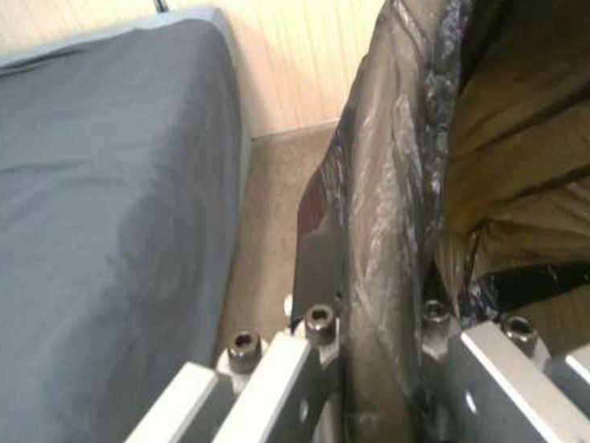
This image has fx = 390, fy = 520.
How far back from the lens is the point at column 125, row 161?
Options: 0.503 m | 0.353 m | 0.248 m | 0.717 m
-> 0.503 m
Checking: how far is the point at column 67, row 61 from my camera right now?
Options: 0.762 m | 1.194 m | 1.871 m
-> 0.762 m
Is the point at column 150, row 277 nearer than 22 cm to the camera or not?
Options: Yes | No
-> No
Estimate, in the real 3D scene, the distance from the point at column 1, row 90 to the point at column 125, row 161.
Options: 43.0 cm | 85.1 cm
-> 43.0 cm
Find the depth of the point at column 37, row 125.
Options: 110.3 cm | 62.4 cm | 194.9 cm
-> 62.4 cm
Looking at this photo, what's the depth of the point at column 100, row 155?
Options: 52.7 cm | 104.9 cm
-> 52.7 cm
